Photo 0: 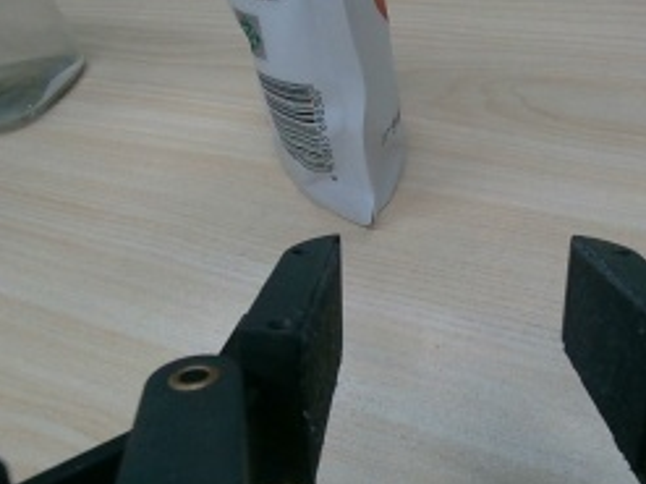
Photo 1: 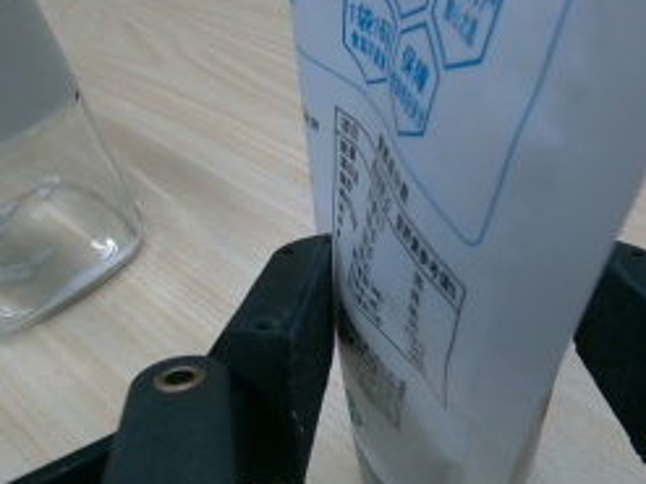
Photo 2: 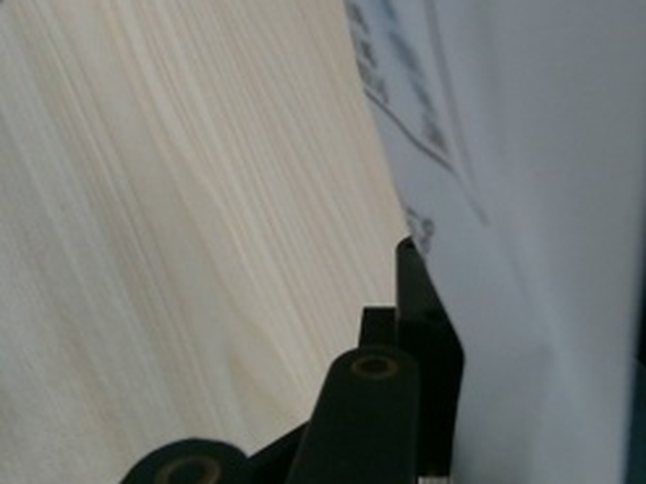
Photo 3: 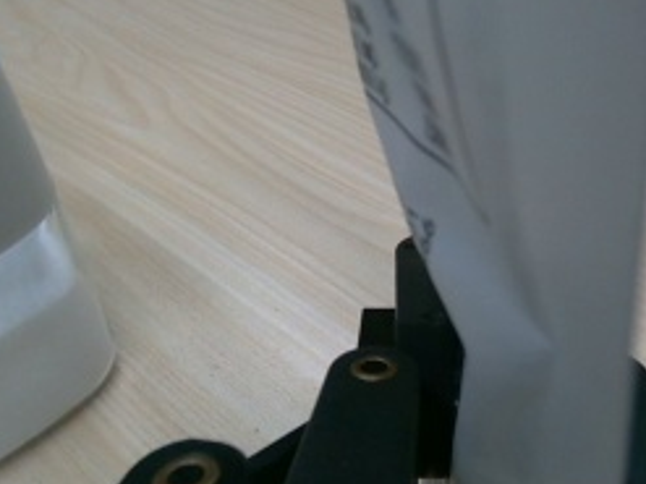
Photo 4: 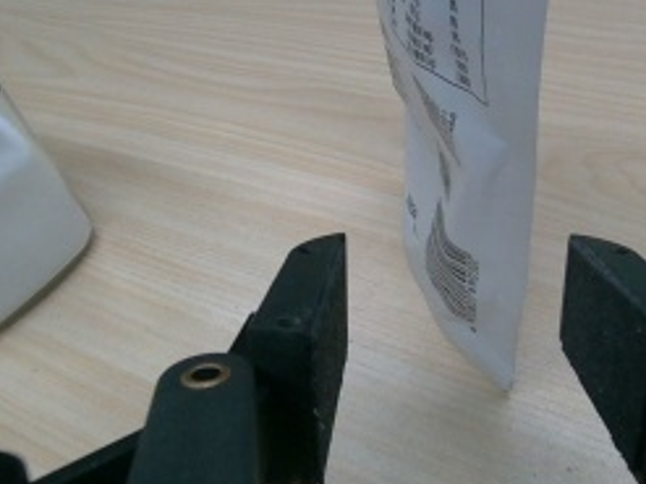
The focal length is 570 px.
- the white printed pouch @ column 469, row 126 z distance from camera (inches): 4.2
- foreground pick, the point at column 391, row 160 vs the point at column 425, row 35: point at column 425, row 35
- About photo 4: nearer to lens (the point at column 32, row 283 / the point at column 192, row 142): point at column 32, row 283
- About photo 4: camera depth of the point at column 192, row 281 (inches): 8.2
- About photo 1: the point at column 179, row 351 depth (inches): 7.8
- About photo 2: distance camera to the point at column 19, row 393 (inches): 6.5
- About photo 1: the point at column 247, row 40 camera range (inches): 13.7
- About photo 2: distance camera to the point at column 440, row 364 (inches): 3.2
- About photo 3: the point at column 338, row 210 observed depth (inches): 9.9
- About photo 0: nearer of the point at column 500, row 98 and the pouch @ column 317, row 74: pouch @ column 317, row 74
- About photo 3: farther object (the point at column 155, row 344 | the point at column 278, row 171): point at column 278, row 171
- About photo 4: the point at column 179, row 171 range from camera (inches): 10.0
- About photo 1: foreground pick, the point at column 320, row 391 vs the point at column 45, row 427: point at column 320, row 391
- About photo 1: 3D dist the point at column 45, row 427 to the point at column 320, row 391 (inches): 5.3
